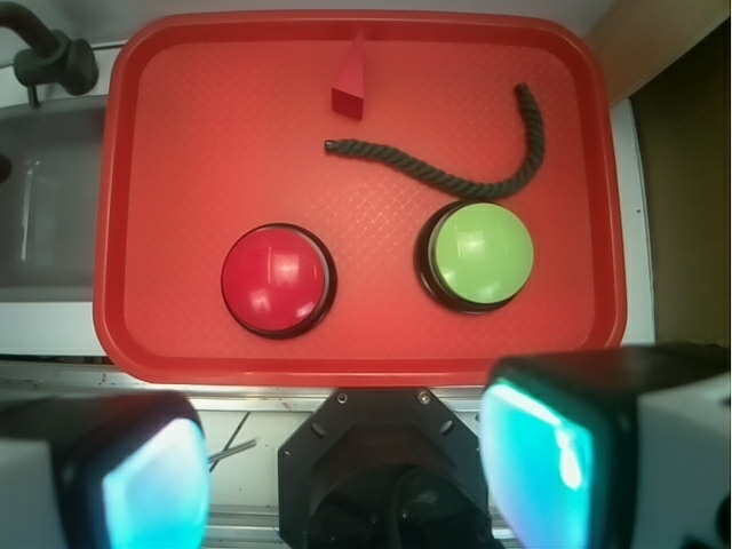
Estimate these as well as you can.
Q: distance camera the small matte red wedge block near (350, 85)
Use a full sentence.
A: The camera sees the small matte red wedge block near (350, 85) at a depth of 28.1 cm.
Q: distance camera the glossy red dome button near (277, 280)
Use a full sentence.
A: The camera sees the glossy red dome button near (277, 280) at a depth of 26.0 cm.
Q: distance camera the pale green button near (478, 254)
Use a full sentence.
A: The camera sees the pale green button near (478, 254) at a depth of 26.1 cm.
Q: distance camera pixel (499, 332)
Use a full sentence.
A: The camera sees pixel (499, 332) at a depth of 28.8 cm.
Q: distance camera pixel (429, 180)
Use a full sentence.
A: The camera sees pixel (429, 180) at a depth of 29.1 cm.
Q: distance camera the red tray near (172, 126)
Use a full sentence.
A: The camera sees the red tray near (172, 126) at a depth of 30.3 cm.
